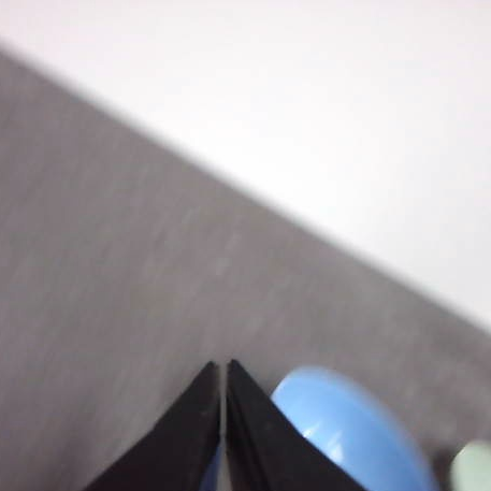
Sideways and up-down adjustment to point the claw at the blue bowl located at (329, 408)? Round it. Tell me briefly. Slide 0.08 metres right and 0.17 metres down.
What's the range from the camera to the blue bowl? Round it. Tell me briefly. Its depth is about 0.37 metres.
